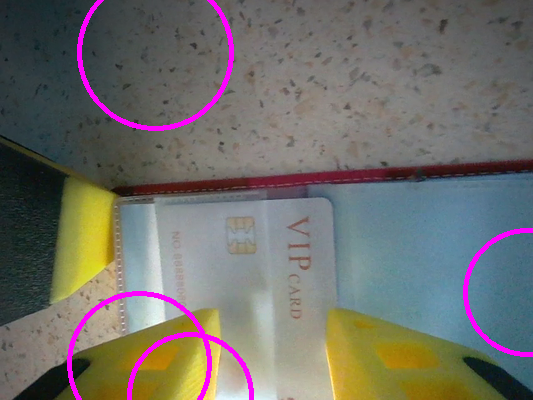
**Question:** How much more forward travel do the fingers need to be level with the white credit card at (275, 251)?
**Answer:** 1.4 centimetres.

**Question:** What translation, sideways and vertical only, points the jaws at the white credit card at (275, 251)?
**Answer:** Right: 0.1 centimetres and up: 1.6 centimetres.

